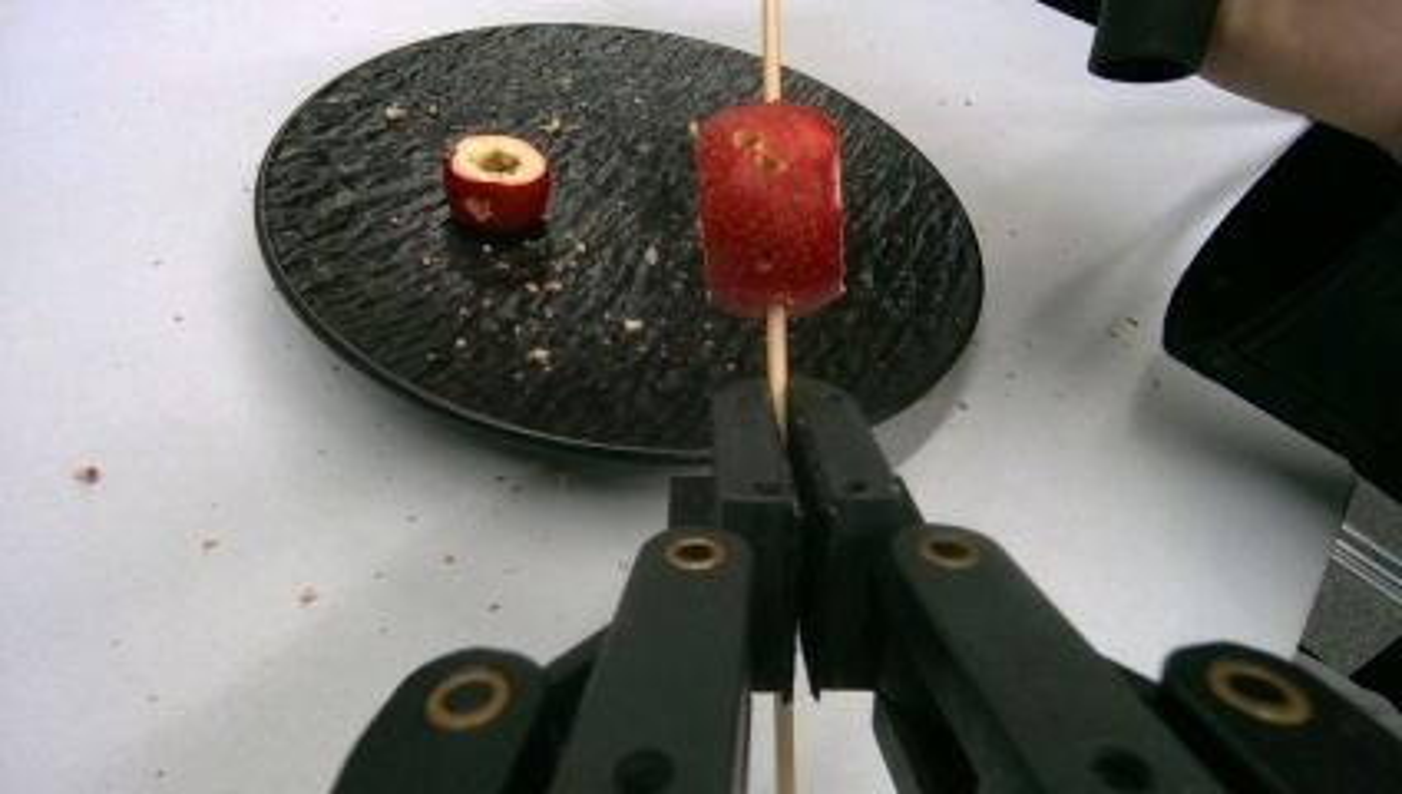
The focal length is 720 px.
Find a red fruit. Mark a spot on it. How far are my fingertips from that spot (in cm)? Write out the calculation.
Where the fingertips would meet: at (766, 438), depth ≈ 11.2 cm
Red fruit: at (765, 143), depth ≈ 9.0 cm
Forward = object depth − fingertip depth = 9.0 − 11.2 = -2.2 cm
Right of the fingertips ≈ -0.2 cm
Down from the fingertips ≈ -3.8 cm
Total distance = √(forward² + right² + down²) = √((-2.2)² + (-0.2)² + (-3.8)²) = 4.4 cm
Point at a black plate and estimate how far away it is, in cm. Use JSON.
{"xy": [441, 302], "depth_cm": 17.9}
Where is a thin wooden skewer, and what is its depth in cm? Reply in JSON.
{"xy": [775, 352], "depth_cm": 9.9}
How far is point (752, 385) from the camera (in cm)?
10.6
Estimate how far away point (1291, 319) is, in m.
0.171
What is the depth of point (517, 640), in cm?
14.1
